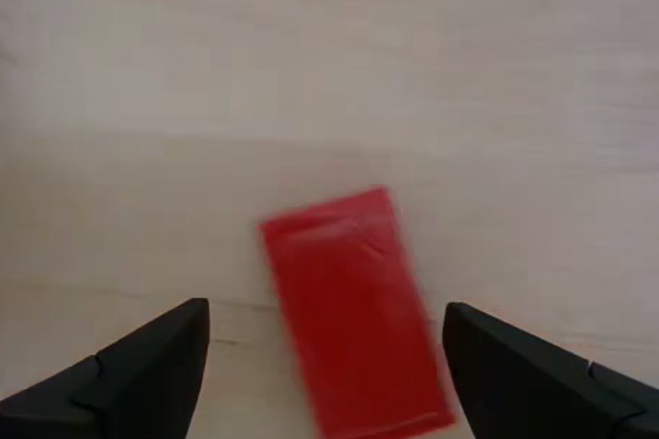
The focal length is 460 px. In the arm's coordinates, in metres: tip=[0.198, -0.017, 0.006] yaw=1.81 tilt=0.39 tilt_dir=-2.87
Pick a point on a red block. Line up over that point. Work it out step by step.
Red block: pixel (355, 314)
Going straight down, the gripper lands at: (320, 313)
Offset right in the image: about 0.009 m
Offset up in the image: about 0.000 m
Image right, in the arm's axes = (cos(yaw), sin(yaw)) = (cos(1.81), sin(1.81)) = (-0.237, 0.972)
Image up, in the arm's axes = (-sin(yaw), cos(yaw)) = (-0.972, -0.237)
Move = offset right * image right + offset up * image up = 0.009 * (-0.237, 0.972) + 0.000 * (-0.972, -0.237) = (-0.002, 0.009) m
New position = tip + move = (0.198, -0.017) + (-0.002, 0.009) = (0.196, -0.008) m
Distance to move = sqrt((-0.002)^2 + 0.009^2) = 0.009 m
Lined up to begin with (within 0.02 m)? 0.009 < 0.02, so yes
